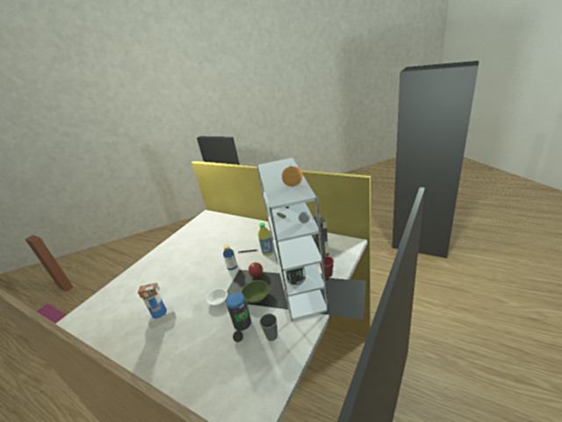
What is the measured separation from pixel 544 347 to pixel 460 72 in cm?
175.1

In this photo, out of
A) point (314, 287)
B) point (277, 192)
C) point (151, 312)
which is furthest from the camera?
point (151, 312)

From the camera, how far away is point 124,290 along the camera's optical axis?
5.146 feet

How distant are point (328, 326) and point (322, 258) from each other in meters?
1.27

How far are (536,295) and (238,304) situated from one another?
2.21 metres

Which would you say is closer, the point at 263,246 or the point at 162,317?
the point at 162,317

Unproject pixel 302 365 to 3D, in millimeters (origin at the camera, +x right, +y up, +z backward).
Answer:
(76, -546, -1078)

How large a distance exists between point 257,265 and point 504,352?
5.330 feet

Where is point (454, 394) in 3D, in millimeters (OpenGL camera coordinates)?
(963, -1016, -1690)

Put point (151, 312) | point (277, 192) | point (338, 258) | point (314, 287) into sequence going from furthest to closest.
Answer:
point (338, 258) → point (151, 312) → point (314, 287) → point (277, 192)

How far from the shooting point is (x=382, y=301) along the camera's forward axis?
84.7 centimetres

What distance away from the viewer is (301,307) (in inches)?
50.71

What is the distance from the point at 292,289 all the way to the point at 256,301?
0.22m

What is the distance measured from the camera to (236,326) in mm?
1228

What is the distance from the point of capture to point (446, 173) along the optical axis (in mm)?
2244

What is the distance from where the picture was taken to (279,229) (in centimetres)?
110.4

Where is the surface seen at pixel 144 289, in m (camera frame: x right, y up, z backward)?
(-0.561, -0.323, -1.250)

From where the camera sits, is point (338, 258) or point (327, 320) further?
point (338, 258)

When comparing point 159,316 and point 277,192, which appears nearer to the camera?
point 277,192

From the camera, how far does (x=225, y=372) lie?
1.10 meters

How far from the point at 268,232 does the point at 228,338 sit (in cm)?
55.9

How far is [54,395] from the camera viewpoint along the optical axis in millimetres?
2044

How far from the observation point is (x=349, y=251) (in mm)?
1568
